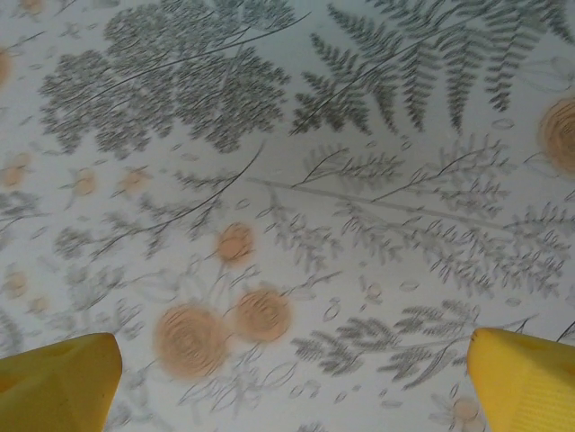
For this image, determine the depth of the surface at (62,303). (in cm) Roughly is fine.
19
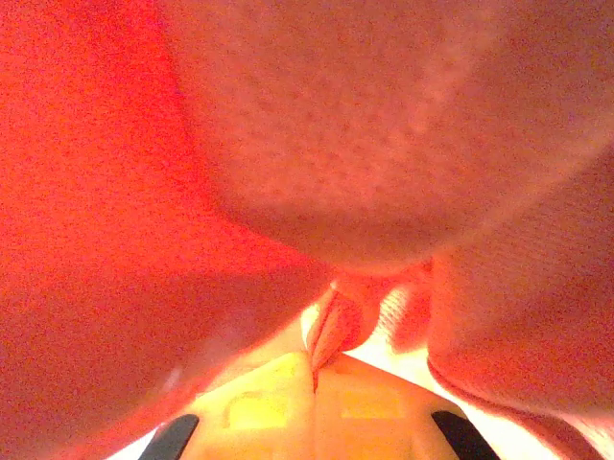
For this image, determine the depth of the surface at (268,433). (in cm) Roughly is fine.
6
